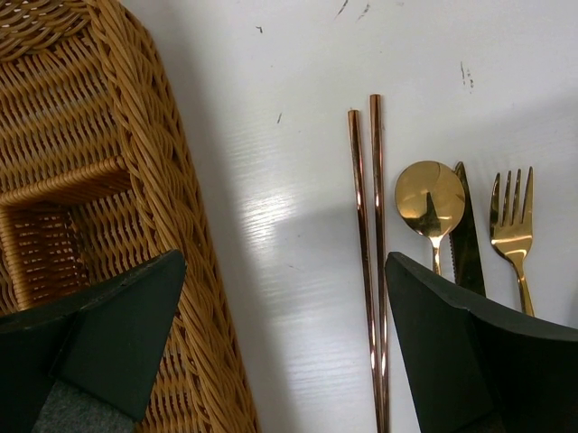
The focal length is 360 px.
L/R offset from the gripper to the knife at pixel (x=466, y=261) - Right: 4.3 in.
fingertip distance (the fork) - 5.8 in.
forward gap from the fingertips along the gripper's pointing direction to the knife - 1.4 in.
